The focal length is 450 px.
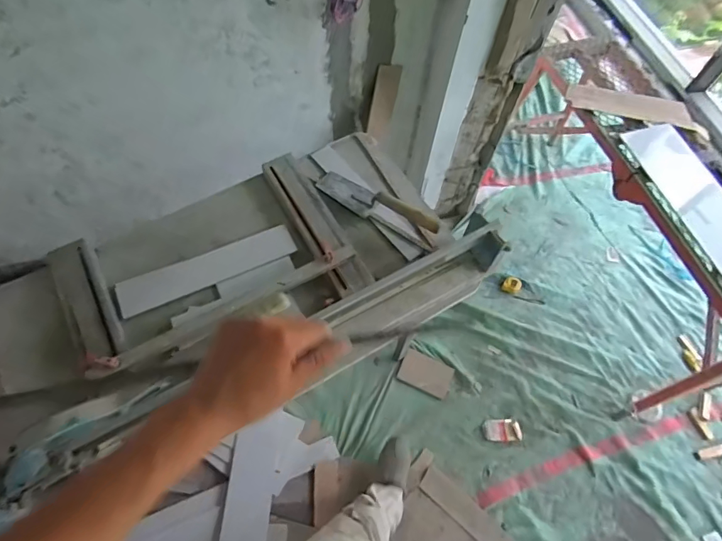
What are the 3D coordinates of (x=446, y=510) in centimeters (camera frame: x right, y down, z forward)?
(27.2, 76.4, 143.1)

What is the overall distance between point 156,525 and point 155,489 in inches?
48.32

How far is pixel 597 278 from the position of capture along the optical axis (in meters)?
1.843

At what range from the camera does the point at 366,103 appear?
143.7 centimetres

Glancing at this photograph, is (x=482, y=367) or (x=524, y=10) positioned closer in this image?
(x=524, y=10)

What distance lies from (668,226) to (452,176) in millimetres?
716

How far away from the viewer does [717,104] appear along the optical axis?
2247 millimetres

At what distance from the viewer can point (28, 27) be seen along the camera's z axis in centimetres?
100.4

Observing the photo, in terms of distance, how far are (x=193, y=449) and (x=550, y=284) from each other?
66.14 inches

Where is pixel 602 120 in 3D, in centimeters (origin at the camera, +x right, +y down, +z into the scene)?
(78.4, -48.7, 146.3)

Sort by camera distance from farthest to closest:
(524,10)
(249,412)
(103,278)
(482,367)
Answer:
1. (482,367)
2. (524,10)
3. (103,278)
4. (249,412)

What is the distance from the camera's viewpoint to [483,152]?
1.647m

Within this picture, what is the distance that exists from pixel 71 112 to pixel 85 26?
0.785 feet

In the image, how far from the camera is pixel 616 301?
5.900ft

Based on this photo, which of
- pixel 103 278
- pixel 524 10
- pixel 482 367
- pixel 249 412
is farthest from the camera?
pixel 482 367

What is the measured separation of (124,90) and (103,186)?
1.258 feet

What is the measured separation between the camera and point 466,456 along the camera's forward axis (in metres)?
1.507

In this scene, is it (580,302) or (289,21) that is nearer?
(289,21)

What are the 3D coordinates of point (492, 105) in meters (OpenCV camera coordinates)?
(0.416, -0.522, 1.418)

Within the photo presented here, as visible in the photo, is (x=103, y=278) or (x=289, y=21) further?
(x=289, y=21)

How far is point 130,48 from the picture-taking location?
1095 millimetres

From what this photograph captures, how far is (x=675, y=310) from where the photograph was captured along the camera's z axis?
1.779 metres

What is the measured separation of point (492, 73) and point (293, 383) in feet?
3.817
